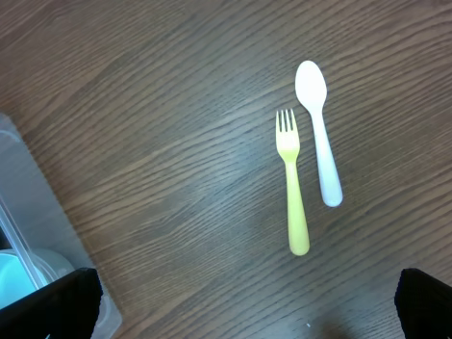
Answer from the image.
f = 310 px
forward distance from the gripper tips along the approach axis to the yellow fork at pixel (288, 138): 262 mm
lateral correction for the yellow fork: 48 mm to the right
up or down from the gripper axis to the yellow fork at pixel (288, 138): down
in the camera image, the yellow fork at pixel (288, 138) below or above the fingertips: above
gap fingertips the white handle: 266 mm
